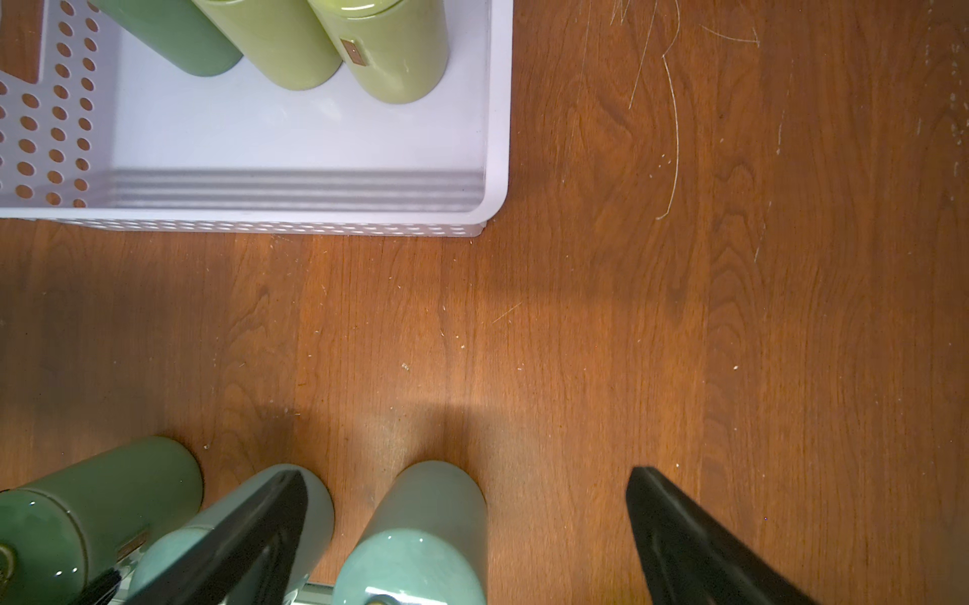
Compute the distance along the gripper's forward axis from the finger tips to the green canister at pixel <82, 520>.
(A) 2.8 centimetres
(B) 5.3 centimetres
B
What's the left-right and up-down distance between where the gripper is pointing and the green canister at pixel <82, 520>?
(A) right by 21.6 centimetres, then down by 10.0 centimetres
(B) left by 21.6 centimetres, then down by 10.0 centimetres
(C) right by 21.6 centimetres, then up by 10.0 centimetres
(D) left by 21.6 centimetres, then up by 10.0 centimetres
B
